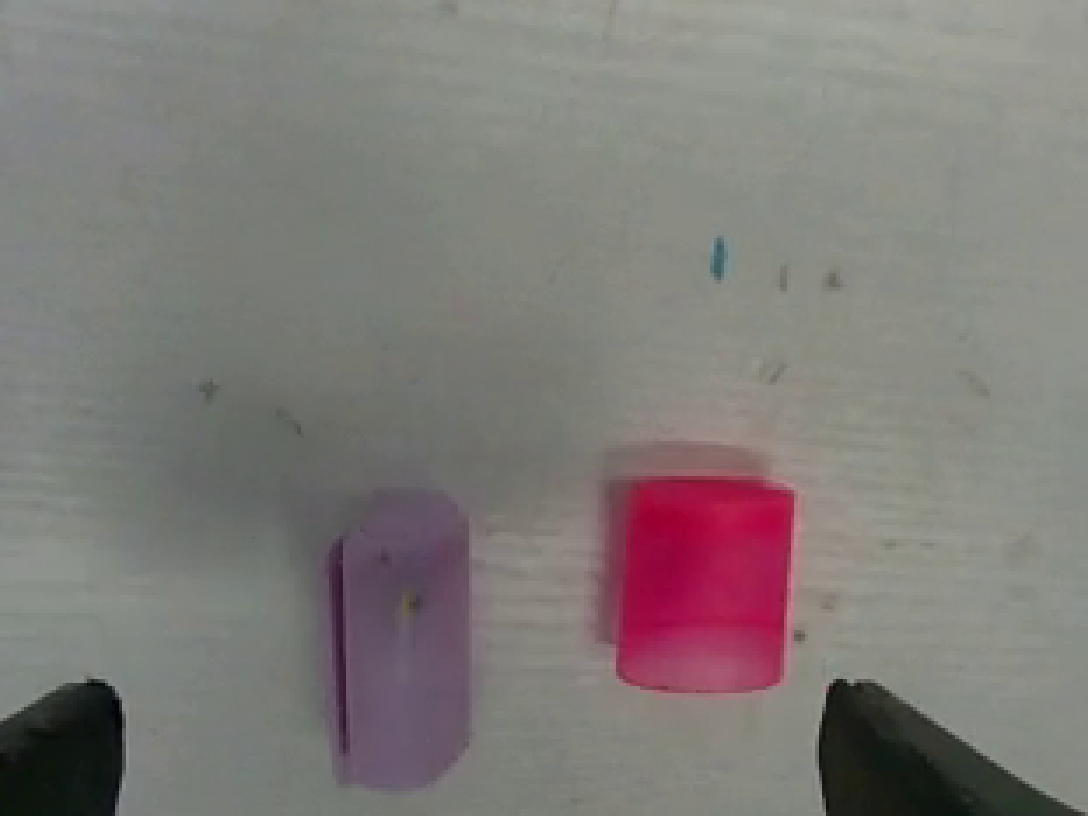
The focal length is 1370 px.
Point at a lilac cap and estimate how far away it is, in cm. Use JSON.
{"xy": [407, 558], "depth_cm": 19.0}
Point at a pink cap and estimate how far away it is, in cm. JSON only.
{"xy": [708, 541], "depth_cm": 20.4}
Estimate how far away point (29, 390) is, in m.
0.196
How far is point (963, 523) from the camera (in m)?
0.223
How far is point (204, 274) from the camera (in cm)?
19.5
